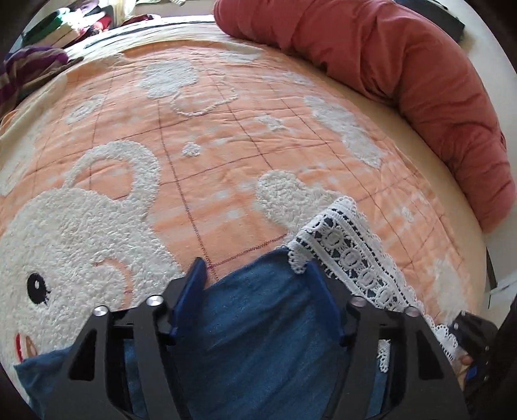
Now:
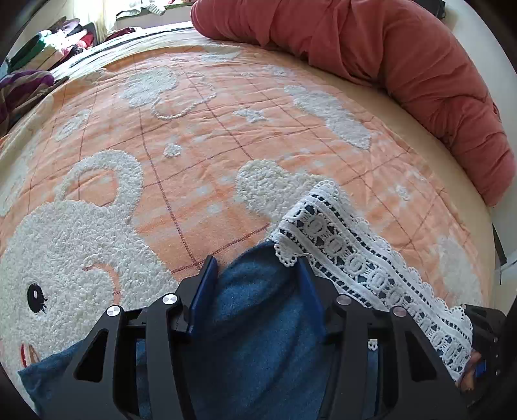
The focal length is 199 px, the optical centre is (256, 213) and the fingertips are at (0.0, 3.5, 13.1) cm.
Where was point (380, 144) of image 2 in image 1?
[390, 165]
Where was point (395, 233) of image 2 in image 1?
[398, 253]
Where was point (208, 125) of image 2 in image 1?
[229, 127]
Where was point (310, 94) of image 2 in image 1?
[328, 107]
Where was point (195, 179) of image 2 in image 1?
[215, 182]
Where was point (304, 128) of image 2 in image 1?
[322, 142]
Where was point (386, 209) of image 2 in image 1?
[392, 229]
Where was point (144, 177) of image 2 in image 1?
[161, 173]
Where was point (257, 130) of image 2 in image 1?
[277, 139]
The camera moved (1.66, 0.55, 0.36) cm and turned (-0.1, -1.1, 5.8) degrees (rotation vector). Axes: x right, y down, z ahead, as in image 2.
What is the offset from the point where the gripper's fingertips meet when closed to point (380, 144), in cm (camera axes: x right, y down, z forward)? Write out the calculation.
Same point in image 1: (390, 165)
Lens distortion: too large to triangulate
Estimated depth ≈ 21.0 cm
Right of the camera ≈ 16.1 cm
Down from the camera ≈ -8.8 cm
From the fingertips = (right, down, depth) - fingertips = (16.1, -8.8, 21.0) - (0.0, 3.5, 13.1) = (16.1, -12.3, 7.9) cm
Would the fingertips close on that exact spot? no
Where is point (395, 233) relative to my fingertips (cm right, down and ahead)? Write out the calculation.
Same point in image 1: (398, 253)
Lens distortion: too large to triangulate
Estimated depth ≈ 13.8 cm
Right of the camera ≈ 11.7 cm
Down from the camera ≈ 1.7 cm
From the fingertips = (right, down, depth) - fingertips = (11.7, 1.7, 13.8) - (0.0, 3.5, 13.1) = (11.7, -1.8, 0.7) cm
Would the fingertips close on that exact spot? no
